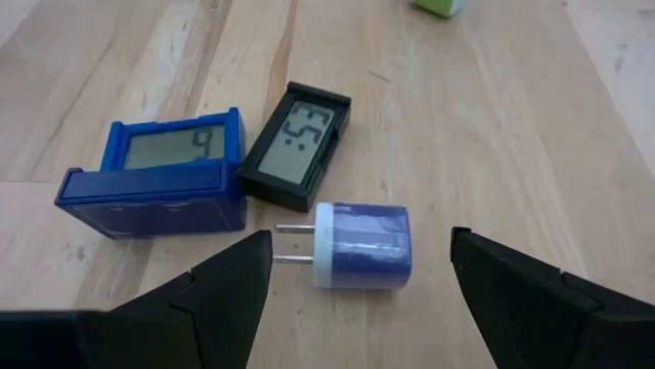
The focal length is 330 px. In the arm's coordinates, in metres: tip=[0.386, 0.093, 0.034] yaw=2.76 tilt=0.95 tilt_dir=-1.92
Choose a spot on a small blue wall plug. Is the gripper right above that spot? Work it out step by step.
Small blue wall plug: at (363, 244)
Going straight down, the gripper lands at: (360, 250)
Error right in the image ≈ 0.001 m
Error up in the image ≈ 0.003 m
Image right, in the arm's axes = (cos(yaw), sin(yaw)) = (cos(2.76), sin(2.76)) = (-0.928, 0.372)
Image up, in the arm's axes = (-sin(yaw), cos(yaw)) = (-0.372, -0.928)
Move = error right × image right + error up × image up = 0.001 × (-0.928, 0.372) + 0.003 × (-0.372, -0.928) = (-0.002, -0.002) m
Target = tip + move = (0.386, 0.093) + (-0.002, -0.002) = (0.384, 0.091) m
Length of the move = √((-0.002)² + (-0.002)²) = 0.003 m
Lined up (within 0.02 m)? 0.003 < 0.02, so yes
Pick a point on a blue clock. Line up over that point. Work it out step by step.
Blue clock: at (156, 185)
Going straight down, the gripper lands at: (360, 250)
Error right in the image ≈ -0.074 m
Error up in the image ≈ 0.023 m
Image right, in the arm's axes = (cos(yaw), sin(yaw)) = (cos(2.76), sin(2.76)) = (-0.928, 0.372)
Image up, in the arm's axes = (-sin(yaw), cos(yaw)) = (-0.372, -0.928)
Move = error right × image right + error up × image up = -0.074 × (-0.928, 0.372) + 0.023 × (-0.372, -0.928) = (0.060, -0.049) m
Target = tip + move = (0.386, 0.093) + (0.060, -0.049) = (0.446, 0.044) m
Length of the move = √(0.060² + (-0.049)²) = 0.077 m
Lined up before moving (within 0.02 m)? 0.077 ≥ 0.02, so no
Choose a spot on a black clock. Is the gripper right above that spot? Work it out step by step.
Black clock: at (297, 137)
Going straight down, the gripper lands at: (360, 250)
Error right in the image ≈ -0.026 m
Error up in the image ≈ 0.062 m
Image right, in the arm's axes = (cos(yaw), sin(yaw)) = (cos(2.76), sin(2.76)) = (-0.928, 0.372)
Image up, in the arm's axes = (-sin(yaw), cos(yaw)) = (-0.372, -0.928)
Move = error right × image right + error up × image up = -0.026 × (-0.928, 0.372) + 0.062 × (-0.372, -0.928) = (0.001, -0.067) m
Target = tip + move = (0.386, 0.093) + (0.001, -0.067) = (0.387, 0.026) m
Length of the move = √(0.001² + (-0.067)²) = 0.067 m
Lined up (within 0.02 m)? 0.067 ≥ 0.02, so no
